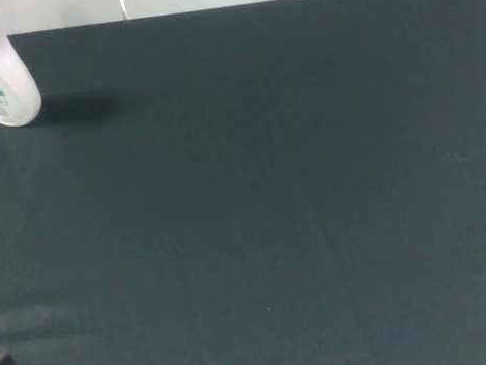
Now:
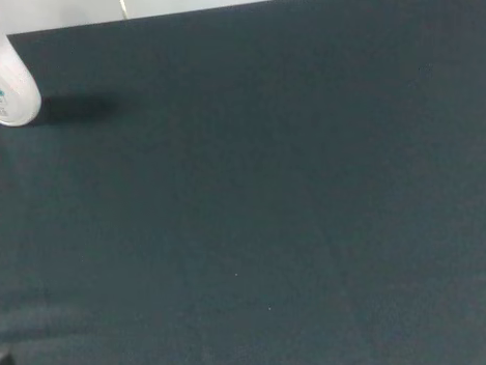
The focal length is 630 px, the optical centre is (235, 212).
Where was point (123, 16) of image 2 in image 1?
[124, 16]
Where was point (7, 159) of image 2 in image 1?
[7, 159]
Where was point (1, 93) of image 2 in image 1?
[2, 94]
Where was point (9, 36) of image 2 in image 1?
[10, 37]
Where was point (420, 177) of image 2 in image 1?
[420, 177]
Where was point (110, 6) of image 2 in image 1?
[110, 7]
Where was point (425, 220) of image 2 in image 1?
[425, 220]
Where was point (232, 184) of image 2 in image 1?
[232, 184]
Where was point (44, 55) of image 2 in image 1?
[44, 56]
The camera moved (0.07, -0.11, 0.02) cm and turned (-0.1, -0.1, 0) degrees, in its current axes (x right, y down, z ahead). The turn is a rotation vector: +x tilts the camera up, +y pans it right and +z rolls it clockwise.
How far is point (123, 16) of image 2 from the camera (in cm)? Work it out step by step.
In image 1: (124, 16)
Lens distortion: small
Without the rotation = (124, 16) rotated by (0.1, 0.1, 0) degrees = (125, 15)
Shift in x = 125 - 123 = 2 px, too small to triangulate
Depth by eye ≈ 66.3 cm
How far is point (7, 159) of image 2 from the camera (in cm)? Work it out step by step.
In image 1: (7, 159)
Lens distortion: small
Without the rotation = (7, 159) rotated by (0.1, 0.1, 0) degrees = (8, 158)
Shift in x = 8 - 7 = 1 px, too small to triangulate
Depth by eye ≈ 53.4 cm
